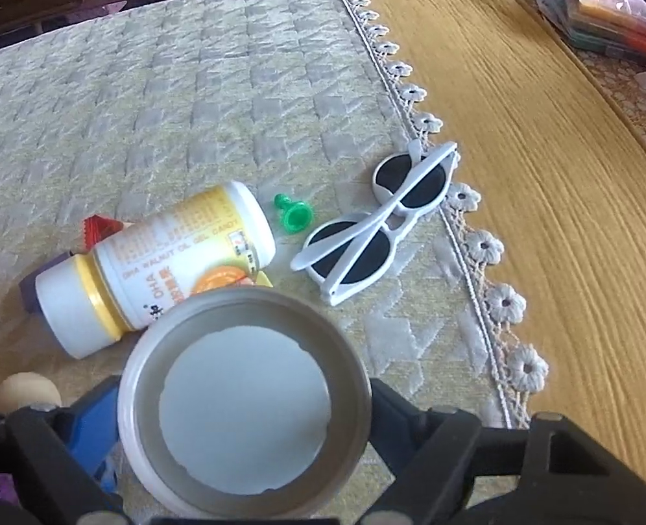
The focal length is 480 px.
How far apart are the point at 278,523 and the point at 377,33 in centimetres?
40.7

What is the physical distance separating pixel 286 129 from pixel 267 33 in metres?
0.15

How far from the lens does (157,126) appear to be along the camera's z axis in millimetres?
322

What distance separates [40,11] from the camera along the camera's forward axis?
1.37m

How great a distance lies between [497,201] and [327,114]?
0.13 m

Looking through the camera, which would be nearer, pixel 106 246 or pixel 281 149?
pixel 106 246

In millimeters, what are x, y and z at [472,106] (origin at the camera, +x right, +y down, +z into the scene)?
(108, -109, 319)

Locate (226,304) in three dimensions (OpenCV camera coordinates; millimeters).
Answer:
(-24, 11, 120)

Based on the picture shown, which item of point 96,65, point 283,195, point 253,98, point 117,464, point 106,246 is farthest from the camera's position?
point 96,65

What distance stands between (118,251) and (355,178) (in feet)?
0.47

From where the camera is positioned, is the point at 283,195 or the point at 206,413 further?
the point at 283,195

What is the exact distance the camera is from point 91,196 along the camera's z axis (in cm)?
28.2

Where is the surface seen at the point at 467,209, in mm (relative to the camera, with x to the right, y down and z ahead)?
(81, -29, 259)

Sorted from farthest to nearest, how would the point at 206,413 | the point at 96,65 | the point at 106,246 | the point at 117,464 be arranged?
the point at 96,65 → the point at 106,246 → the point at 117,464 → the point at 206,413

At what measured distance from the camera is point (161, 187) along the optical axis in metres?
0.28

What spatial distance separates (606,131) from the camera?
0.996 feet

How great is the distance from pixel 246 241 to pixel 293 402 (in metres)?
0.10

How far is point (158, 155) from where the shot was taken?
0.988 ft

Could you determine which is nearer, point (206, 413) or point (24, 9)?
point (206, 413)

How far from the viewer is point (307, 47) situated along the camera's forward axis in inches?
14.78

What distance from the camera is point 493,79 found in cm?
34.1

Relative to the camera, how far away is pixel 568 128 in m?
0.31

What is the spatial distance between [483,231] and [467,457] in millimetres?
187
